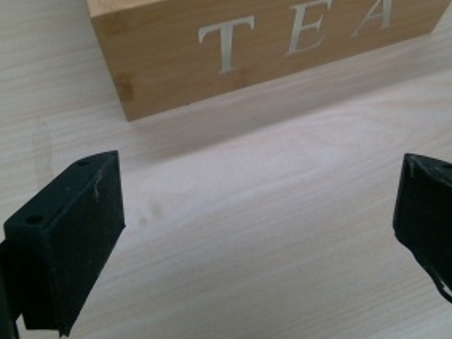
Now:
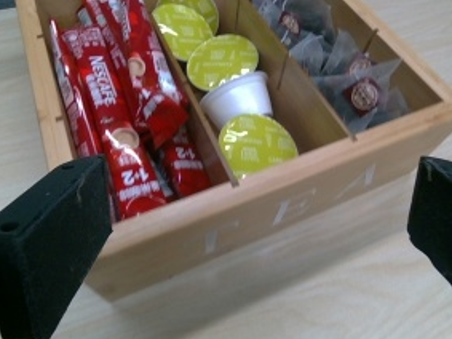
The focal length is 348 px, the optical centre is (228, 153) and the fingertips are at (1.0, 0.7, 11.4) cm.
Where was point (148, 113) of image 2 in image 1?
out of view
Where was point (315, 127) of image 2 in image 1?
out of view
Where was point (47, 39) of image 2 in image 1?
out of view
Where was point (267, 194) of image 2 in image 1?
out of view
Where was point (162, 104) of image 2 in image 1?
out of view
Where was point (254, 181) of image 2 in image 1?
out of view
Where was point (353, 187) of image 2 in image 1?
[371, 24]
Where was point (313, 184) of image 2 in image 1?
out of view
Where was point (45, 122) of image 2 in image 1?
out of view
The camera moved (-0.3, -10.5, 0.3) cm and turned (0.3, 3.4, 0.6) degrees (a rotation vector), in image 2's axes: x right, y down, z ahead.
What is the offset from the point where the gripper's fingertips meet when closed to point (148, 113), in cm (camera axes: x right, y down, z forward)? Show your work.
Same point in image 1: out of view, so can't triangulate
Estimated depth: about 18.2 cm
Right of the camera = (x - centre x) * depth / focal length = (148 - 228) * 18.2 / 348 = -4.2 cm
Down from the camera = (y - centre y) * depth / focal length = (113 - 153) * 18.2 / 348 = -2.1 cm
Offset = (right, down, depth) - fingertips = (-4.2, -2.1, 18.2) - (1.0, 0.7, 11.4) = (-5.2, -2.8, 6.8) cm
Would closing now pinch that exact spot? no
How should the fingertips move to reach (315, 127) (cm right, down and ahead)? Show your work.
Same point in image 1: out of view, so can't triangulate
Estimated depth: about 21.2 cm
Right of the camera = (x - centre x) * depth / focal length = (315 - 228) * 21.2 / 348 = 5.3 cm
Down from the camera = (y - centre y) * depth / focal length = (127 - 153) * 21.2 / 348 = -1.6 cm
Offset = (right, down, depth) - fingertips = (5.3, -1.6, 21.2) - (1.0, 0.7, 11.4) = (4.3, -2.3, 9.8) cm
Would closing now pinch that exact spot? no
